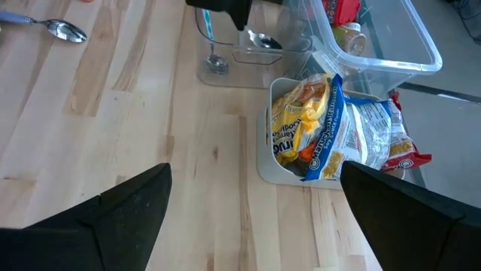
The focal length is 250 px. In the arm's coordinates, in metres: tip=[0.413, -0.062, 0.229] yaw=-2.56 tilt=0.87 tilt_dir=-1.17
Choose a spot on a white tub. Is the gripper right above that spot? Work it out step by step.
White tub: at (272, 161)
Where the gripper would land: (208, 233)
Error right in the image ≈ 0.069 m
Error up in the image ≈ 0.081 m
Image right, in the arm's axes = (cos(yaw), sin(yaw)) = (cos(-2.56), sin(-2.56)) = (-0.836, -0.549)
Image up, in the arm's axes = (-sin(yaw), cos(yaw)) = (0.549, -0.836)
Move = error right × image right + error up × image up = 0.069 × (-0.836, -0.549) + 0.081 × (0.549, -0.836) = (-0.013, -0.106) m
Goal = tip + move = (0.413, -0.062) + (-0.013, -0.106) = (0.400, -0.168) m
Distance to move = √((-0.013)² + (-0.106)²) = 0.107 m
Lined up (within 0.02 m)? 0.107 ≥ 0.02, so no
